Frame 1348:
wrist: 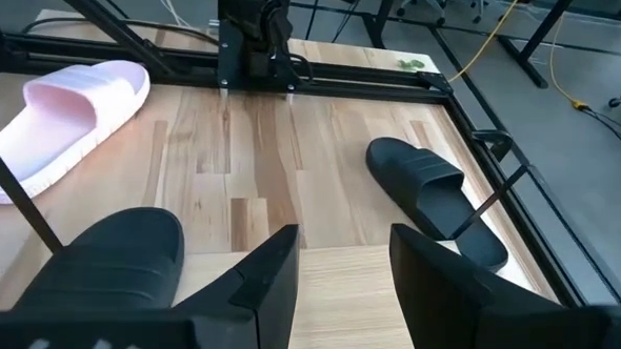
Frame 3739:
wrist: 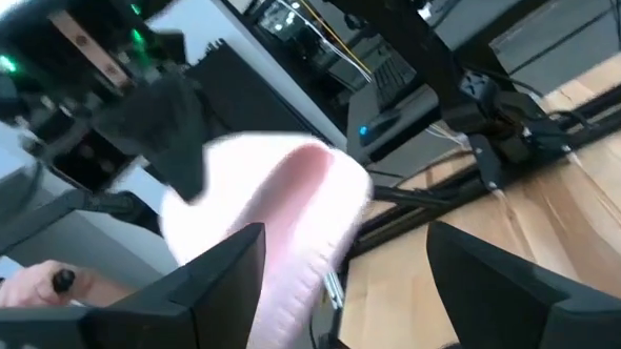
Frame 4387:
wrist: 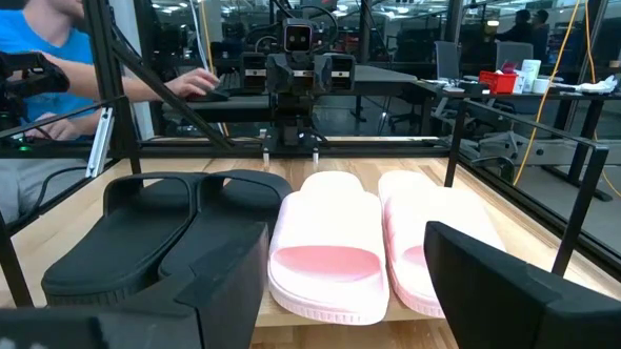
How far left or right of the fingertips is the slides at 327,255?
left: 0.3 centimeters
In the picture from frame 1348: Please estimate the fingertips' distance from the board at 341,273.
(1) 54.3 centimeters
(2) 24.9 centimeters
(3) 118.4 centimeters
(2)
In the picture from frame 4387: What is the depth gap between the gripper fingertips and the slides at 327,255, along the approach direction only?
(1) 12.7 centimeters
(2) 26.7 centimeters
(1)
